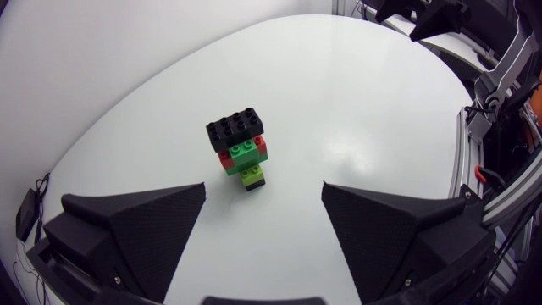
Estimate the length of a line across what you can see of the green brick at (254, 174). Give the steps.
Real size ≈ 3.1 cm
Edge pixels: (242, 179), (262, 171)
Size in pixels = √((262 − 242)² + (179 − 171)²) = 22 px
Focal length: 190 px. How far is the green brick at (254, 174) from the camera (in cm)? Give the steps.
Distance from the camera = focal length × real size ÷ size in pixels = 190 × 3.1 ÷ 22 = 26.8 cm
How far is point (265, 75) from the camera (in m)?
0.48
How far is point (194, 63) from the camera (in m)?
0.59
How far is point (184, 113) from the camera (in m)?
0.43
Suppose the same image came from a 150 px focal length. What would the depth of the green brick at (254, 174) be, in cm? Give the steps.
Distance from the camera = focal length × real size ÷ size in pixels = 150 × 3.1 ÷ 22 = 21.1 cm
